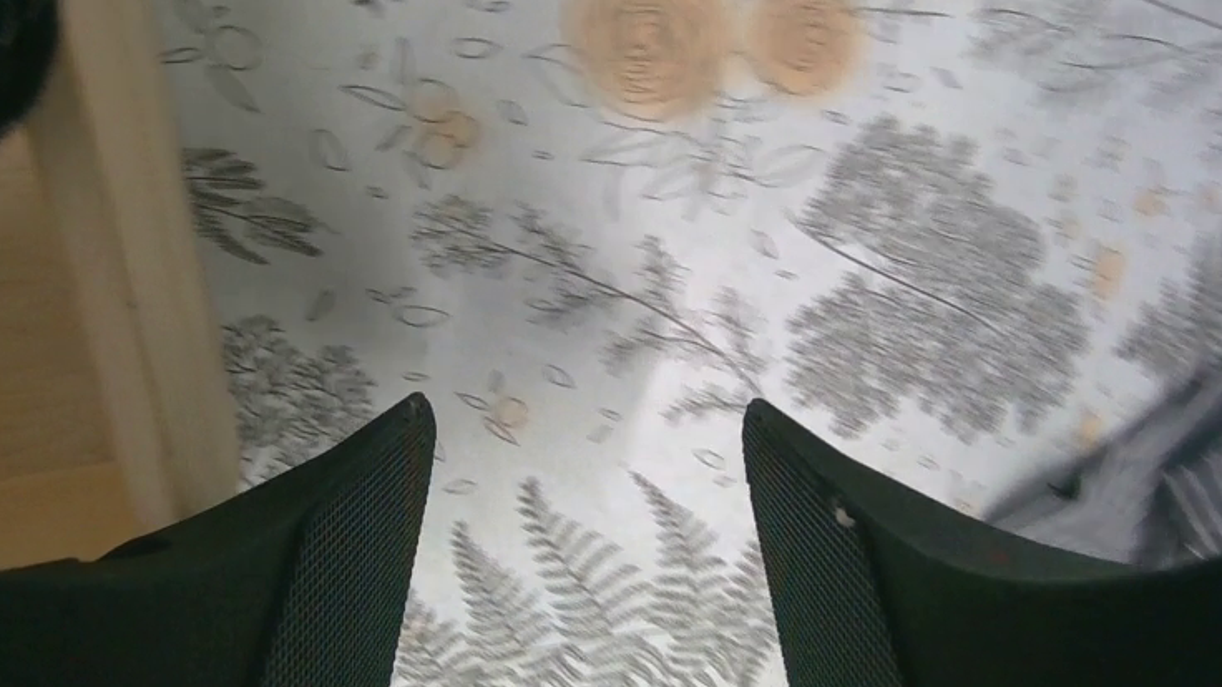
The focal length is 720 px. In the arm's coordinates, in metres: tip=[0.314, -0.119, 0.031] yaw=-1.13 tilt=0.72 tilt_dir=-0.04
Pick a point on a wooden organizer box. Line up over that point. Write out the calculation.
Wooden organizer box: at (67, 448)
Spot straight below the gripper: (553, 374)
Offset right in the image: about -0.100 m
Offset up in the image: about -0.005 m
Image right, in the arm's axes = (cos(yaw), sin(yaw)) = (cos(-1.13), sin(-1.13)) = (0.427, -0.904)
Image up, in the arm's axes = (-sin(yaw), cos(yaw)) = (0.904, 0.427)
Move = offset right * image right + offset up * image up = -0.100 * (0.427, -0.904) + (-0.005) * (0.904, 0.427) = (-0.047, 0.088) m
Target = tip + move = (0.314, -0.119) + (-0.047, 0.088) = (0.267, -0.031) m
Length of the move = sqrt((-0.047)^2 + 0.088^2) = 0.100 m
Lined up already (within 0.02 m)? 0.100 >= 0.02, so no
